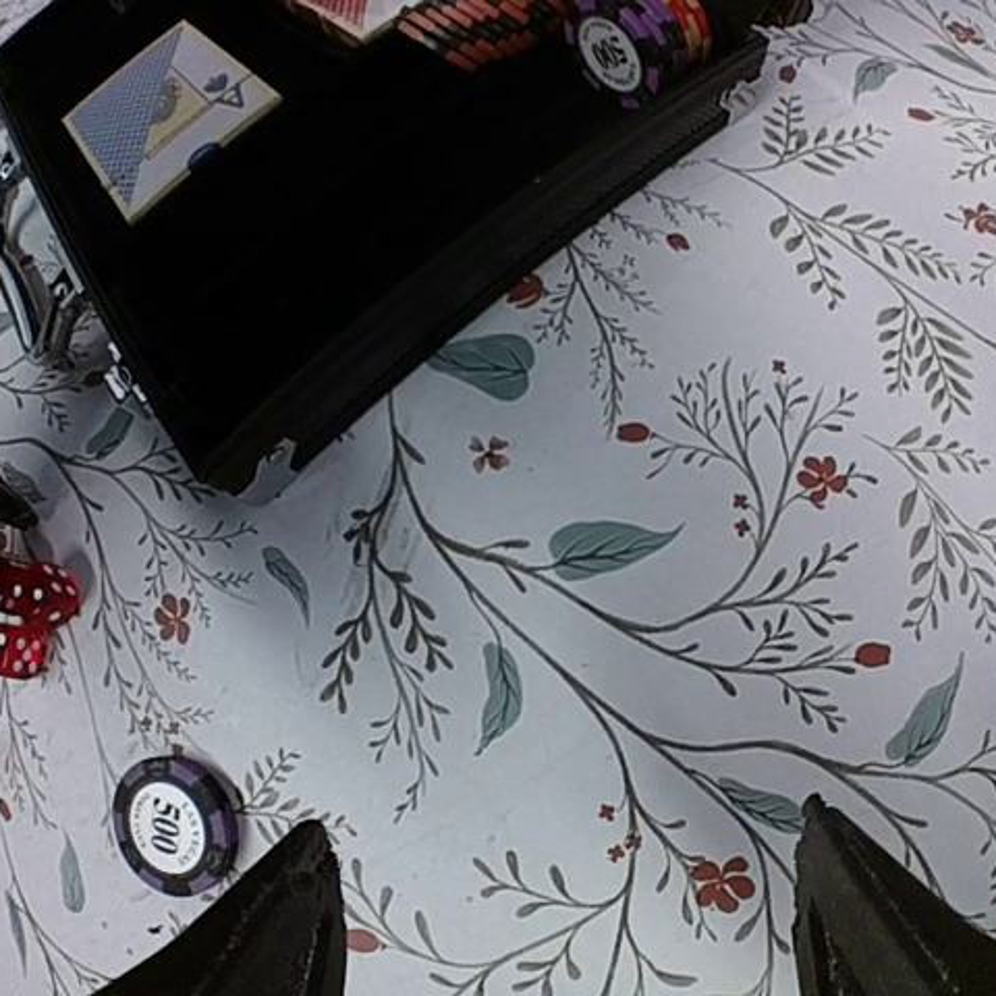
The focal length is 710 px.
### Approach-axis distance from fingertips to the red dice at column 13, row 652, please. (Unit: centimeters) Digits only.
6.8

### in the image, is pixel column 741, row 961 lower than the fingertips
yes

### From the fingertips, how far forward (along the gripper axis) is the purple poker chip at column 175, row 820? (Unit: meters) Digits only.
0.044

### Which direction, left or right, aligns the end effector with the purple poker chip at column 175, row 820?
left

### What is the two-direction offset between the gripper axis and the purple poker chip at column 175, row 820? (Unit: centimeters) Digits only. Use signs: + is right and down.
(-10.5, 6.0)

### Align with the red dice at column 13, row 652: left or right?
left

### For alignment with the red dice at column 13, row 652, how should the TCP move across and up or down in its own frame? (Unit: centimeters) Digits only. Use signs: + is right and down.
(-16.4, 2.6)

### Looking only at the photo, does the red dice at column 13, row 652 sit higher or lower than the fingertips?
higher

